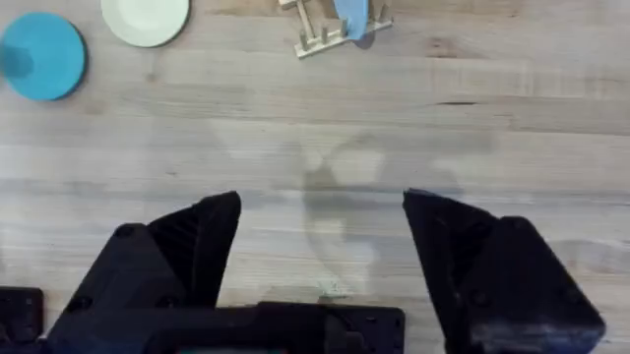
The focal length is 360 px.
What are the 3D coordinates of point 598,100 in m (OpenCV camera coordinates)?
(0.362, -0.093, 0.466)

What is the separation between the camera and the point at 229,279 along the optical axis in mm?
489

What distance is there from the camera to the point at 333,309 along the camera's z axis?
47.9 cm

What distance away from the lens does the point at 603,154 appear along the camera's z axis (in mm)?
469

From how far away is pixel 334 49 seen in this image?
0.471 metres

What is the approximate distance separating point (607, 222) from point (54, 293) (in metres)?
0.754

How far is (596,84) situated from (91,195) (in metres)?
0.685

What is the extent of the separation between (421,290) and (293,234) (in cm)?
18.8

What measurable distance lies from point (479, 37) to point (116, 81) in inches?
18.96

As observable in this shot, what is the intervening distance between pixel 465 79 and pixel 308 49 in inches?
8.14

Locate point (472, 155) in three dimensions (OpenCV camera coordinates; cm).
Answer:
(20.2, -2.1, 47.4)

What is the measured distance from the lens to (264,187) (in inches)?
18.98

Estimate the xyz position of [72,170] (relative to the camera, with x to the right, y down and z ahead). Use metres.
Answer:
(-0.335, -0.002, 0.487)

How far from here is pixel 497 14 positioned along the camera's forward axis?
0.464 metres

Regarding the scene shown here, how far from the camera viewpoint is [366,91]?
1.551 ft

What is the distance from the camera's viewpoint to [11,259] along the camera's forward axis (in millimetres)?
496

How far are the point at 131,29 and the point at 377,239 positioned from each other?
42.6 cm

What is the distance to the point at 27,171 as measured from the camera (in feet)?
1.604
